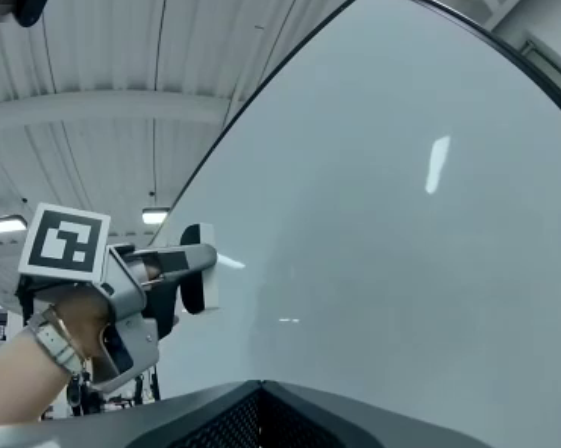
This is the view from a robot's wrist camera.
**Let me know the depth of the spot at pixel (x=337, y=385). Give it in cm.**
22.6cm or so.

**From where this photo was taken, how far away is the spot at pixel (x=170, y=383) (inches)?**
Looks like 21.0in.

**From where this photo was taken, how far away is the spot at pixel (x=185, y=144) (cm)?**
Approximately 170.4cm.

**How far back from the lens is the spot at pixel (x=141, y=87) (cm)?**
Maybe 124.3cm.

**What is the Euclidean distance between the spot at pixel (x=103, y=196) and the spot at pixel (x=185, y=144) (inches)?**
My estimate is 36.8in.

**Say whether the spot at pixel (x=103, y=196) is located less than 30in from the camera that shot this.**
no

